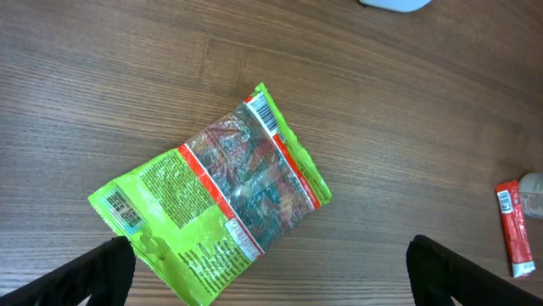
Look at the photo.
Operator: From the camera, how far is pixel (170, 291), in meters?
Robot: 0.254 meters.
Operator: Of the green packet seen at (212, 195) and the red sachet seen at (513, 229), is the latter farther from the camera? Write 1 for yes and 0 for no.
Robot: 1
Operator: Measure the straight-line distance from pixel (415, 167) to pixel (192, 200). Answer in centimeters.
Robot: approx 27.3 centimeters
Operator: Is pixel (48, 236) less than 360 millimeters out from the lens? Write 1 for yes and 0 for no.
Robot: 1
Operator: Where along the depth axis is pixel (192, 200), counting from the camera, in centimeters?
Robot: About 24.3 centimeters.
